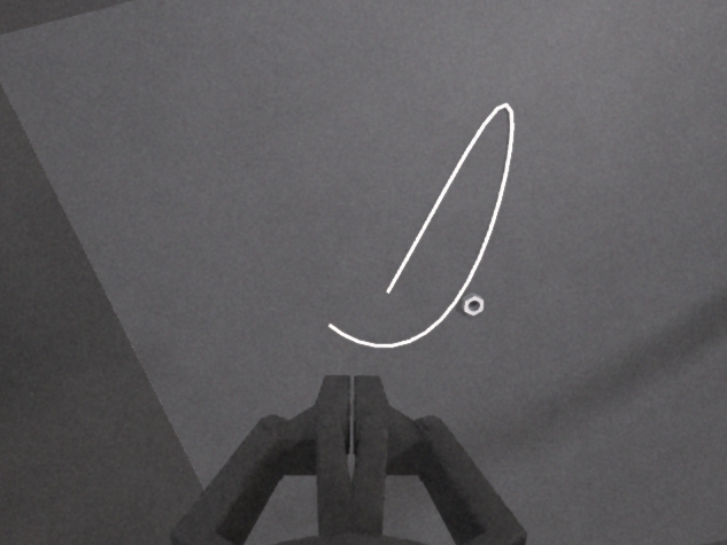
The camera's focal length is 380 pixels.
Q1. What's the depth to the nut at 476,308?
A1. Around 0.397m.

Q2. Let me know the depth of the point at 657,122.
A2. Around 0.347m.

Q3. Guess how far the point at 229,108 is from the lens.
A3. Around 0.327m.

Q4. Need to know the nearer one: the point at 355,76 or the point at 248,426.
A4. The point at 355,76.

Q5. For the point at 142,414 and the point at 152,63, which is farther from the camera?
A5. The point at 142,414.

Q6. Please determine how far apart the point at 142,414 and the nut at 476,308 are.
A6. Around 1.535m.

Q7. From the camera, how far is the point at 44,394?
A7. Around 1.419m.

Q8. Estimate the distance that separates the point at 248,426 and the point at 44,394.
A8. Around 1.468m.

